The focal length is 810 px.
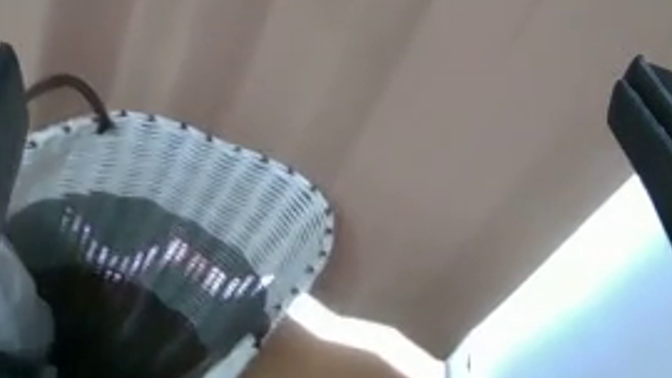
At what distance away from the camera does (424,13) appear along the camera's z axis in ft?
3.00

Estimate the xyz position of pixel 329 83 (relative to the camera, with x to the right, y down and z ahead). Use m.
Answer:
(-0.008, -0.132, 1.004)

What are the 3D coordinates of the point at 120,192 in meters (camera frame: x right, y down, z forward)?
(-0.261, 0.004, 0.974)

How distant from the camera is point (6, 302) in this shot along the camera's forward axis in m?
0.79

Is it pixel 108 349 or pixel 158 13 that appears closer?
pixel 158 13

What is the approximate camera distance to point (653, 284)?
3.350ft

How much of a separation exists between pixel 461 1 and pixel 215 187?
35.6cm

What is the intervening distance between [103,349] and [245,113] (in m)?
0.38

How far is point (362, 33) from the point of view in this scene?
943 mm

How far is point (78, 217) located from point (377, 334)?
23.22 inches

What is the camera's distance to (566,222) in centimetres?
115.4

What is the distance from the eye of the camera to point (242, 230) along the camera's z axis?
99.7 cm

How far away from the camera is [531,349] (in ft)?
3.99

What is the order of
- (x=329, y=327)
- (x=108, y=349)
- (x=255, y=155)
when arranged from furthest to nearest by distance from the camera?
(x=329, y=327) → (x=108, y=349) → (x=255, y=155)

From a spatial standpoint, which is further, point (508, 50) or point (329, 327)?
point (329, 327)

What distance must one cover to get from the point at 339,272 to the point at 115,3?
21.93 inches

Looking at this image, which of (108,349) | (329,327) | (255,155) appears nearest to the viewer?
(255,155)

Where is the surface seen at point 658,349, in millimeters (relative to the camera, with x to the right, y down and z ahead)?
(366, 181, 980)

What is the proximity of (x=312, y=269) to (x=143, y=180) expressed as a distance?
24.4cm

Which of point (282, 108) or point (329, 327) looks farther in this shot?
point (329, 327)

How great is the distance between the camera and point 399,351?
4.567ft

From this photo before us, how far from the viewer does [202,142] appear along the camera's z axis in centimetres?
91.3

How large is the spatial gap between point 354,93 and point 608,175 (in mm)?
342
